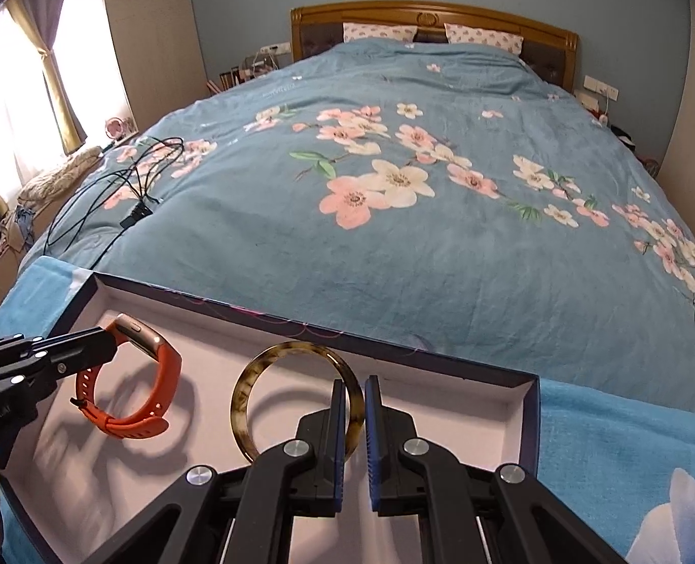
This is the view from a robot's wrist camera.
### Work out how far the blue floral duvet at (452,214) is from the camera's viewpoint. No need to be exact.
34cm

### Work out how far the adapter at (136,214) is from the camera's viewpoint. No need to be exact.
47cm

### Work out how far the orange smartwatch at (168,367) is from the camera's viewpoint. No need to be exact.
12cm

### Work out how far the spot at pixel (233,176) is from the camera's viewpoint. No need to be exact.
40cm

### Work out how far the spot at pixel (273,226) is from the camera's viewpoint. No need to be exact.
34cm

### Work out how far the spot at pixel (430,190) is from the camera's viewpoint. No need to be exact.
37cm

